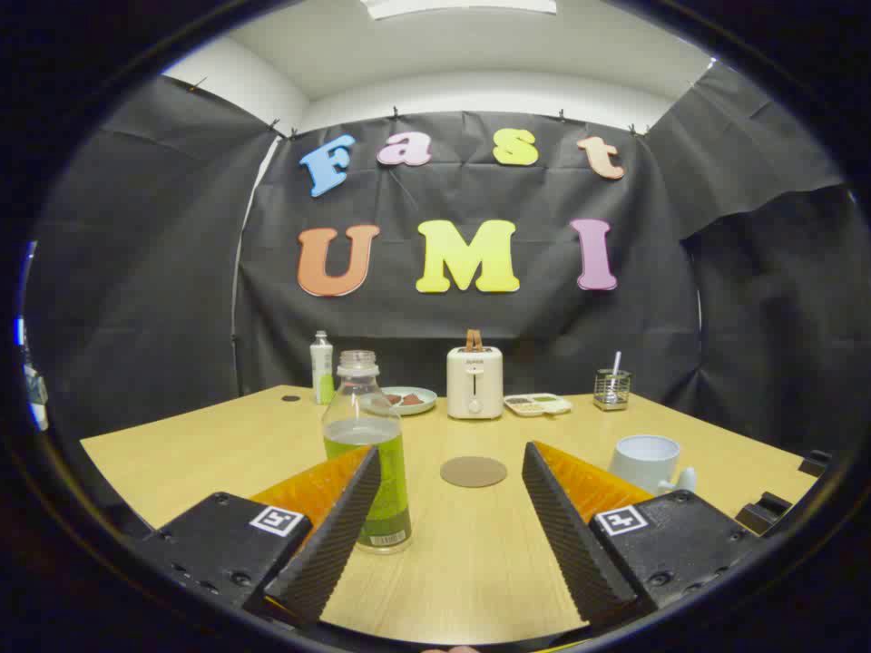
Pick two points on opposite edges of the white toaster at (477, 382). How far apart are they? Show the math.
True size ≈ 11.6 cm
Edge pixels: (447, 382), (502, 382)
Size in the image = 502 - 447 = 55 px
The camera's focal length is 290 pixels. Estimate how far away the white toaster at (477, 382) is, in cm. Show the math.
Distance from the camera = focal length · true size / size in the image = 290 · 11.6 / 55 = 61.2 cm
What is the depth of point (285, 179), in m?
0.915
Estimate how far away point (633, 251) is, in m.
0.908
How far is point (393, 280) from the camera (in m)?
0.941
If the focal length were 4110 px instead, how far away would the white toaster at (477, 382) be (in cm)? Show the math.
Distance from the camera = focal length · true size / size in the image = 4110 · 11.6 / 55 = 866.8 cm
